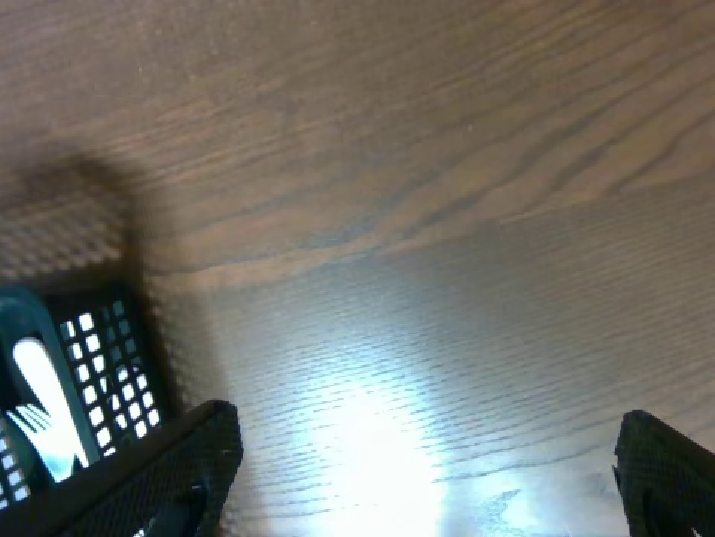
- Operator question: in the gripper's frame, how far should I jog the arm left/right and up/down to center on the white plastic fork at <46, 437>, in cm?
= 25.8 to the left and 17.0 down
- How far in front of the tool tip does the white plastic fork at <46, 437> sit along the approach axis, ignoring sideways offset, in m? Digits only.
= 0.174
